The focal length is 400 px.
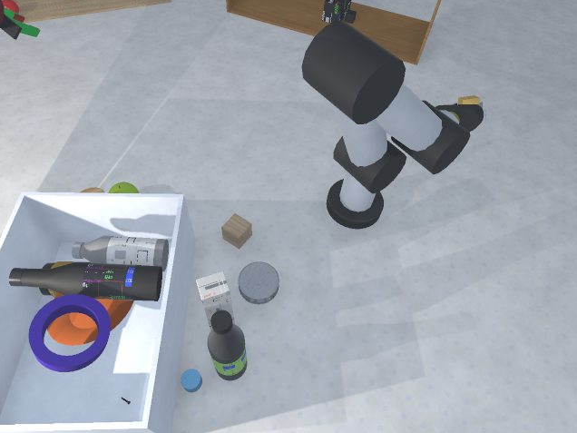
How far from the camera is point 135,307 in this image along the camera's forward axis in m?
0.802

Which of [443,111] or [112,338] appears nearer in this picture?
[112,338]

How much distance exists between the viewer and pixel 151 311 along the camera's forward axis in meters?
0.798

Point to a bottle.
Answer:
(227, 347)

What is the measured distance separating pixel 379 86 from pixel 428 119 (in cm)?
19.7

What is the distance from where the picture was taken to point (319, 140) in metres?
1.111

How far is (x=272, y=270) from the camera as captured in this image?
0.830 m

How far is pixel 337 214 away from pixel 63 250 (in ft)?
2.007

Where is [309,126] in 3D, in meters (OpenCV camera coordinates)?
(0.061, -0.258, 1.141)

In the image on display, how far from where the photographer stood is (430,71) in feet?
4.366

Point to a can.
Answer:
(259, 282)

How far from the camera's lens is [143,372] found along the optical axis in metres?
0.731

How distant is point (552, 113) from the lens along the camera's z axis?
123.8 cm

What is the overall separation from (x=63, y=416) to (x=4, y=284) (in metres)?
0.248

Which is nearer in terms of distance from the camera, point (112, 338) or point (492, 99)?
point (112, 338)

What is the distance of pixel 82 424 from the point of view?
53.3cm

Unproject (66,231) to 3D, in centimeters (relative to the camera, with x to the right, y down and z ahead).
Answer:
(-47.0, 3.1, 84.2)

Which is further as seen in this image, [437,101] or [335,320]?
[437,101]

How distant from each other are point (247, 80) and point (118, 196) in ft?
2.162
